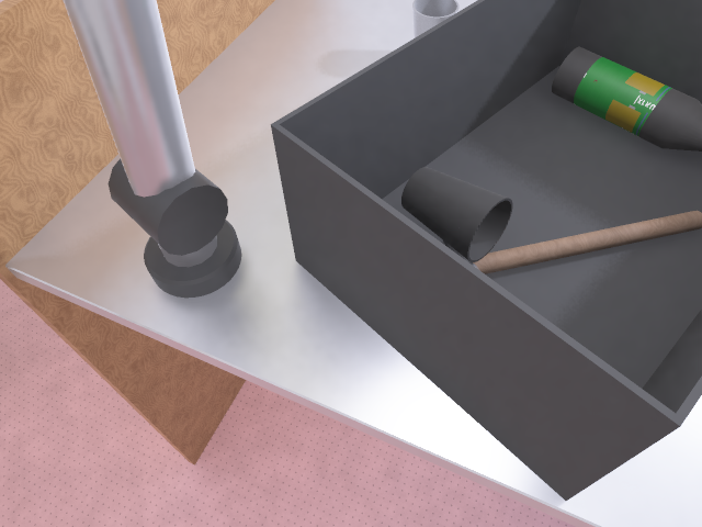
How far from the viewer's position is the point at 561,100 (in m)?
0.839

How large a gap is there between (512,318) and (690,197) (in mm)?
499

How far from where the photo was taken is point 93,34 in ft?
1.303

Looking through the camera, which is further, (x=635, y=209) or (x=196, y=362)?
(x=196, y=362)

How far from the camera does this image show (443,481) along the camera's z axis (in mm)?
1400

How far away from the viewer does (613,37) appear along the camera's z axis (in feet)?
2.620

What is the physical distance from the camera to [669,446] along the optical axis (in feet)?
1.711

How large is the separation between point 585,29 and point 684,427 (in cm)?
61.7

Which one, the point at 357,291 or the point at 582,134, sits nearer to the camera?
the point at 357,291

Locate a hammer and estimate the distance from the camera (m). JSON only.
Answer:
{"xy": [587, 242], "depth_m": 0.640}

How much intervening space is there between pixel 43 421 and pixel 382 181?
54.50 inches

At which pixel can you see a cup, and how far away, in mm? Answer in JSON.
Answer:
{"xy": [457, 211], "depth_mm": 581}

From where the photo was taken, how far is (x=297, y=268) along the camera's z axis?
659 mm

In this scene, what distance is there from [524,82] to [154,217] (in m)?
0.623

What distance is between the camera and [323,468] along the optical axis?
4.680 ft

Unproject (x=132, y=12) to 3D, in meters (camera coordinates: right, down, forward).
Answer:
(-0.167, -0.191, 0.393)

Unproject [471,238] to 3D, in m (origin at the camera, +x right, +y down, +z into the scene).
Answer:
(0.133, -0.027, 0.569)

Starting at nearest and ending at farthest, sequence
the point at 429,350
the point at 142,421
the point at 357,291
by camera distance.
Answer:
1. the point at 429,350
2. the point at 357,291
3. the point at 142,421

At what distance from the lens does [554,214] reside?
699 mm
